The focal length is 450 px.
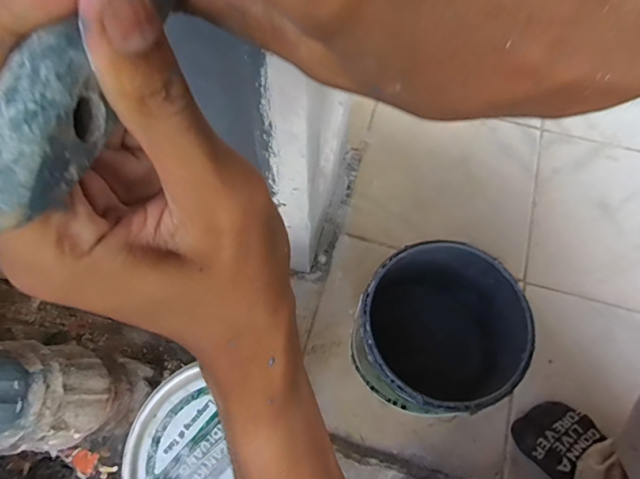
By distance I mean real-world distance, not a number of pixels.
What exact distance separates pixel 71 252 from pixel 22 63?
0.046m

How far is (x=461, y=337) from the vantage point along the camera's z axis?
620mm

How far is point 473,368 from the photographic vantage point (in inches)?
23.89

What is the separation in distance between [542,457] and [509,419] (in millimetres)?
59

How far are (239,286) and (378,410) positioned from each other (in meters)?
0.546

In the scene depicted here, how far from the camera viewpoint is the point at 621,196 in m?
0.741

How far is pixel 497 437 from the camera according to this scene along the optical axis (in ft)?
2.016

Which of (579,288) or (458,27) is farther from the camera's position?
(579,288)

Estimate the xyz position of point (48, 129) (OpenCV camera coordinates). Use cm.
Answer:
(-6.0, -2.4, 9.9)

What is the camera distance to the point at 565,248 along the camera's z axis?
0.722m

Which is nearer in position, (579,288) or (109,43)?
(109,43)

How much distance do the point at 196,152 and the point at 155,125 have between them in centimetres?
1.2

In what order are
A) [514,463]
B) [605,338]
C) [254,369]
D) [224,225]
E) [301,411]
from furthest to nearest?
[605,338] → [514,463] → [301,411] → [254,369] → [224,225]

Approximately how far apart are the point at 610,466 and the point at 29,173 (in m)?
0.670

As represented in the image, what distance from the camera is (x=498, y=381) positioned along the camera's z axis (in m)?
0.593

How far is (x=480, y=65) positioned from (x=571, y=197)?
722 mm

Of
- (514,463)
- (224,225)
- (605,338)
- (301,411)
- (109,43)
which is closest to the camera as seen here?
(109,43)

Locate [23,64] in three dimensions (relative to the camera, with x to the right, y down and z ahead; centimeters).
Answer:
(-6.6, -3.9, 10.0)

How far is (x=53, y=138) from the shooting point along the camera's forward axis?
10.1 centimetres

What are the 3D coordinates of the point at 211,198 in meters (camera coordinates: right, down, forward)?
(-0.030, -0.011, 0.125)

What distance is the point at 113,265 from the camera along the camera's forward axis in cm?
12.3

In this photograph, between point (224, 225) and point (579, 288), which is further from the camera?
point (579, 288)

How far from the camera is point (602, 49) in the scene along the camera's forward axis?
13.3cm
